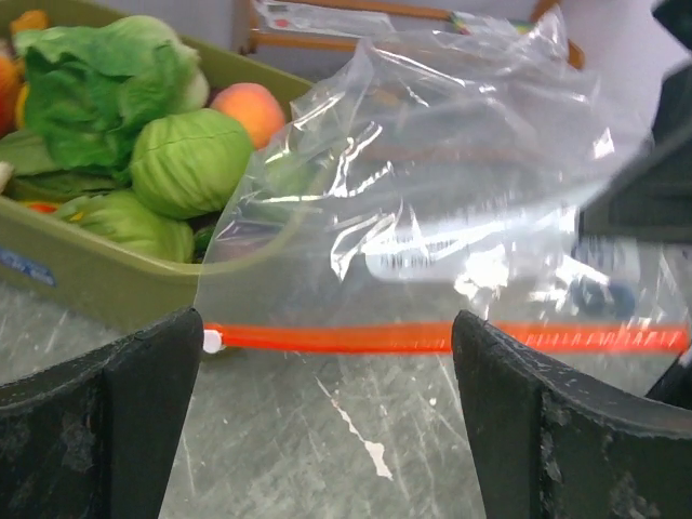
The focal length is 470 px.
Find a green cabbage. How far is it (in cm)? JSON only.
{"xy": [114, 76], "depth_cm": 33.7}
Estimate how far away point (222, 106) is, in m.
0.426
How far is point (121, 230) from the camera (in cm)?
36.2
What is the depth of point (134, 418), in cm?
10.2
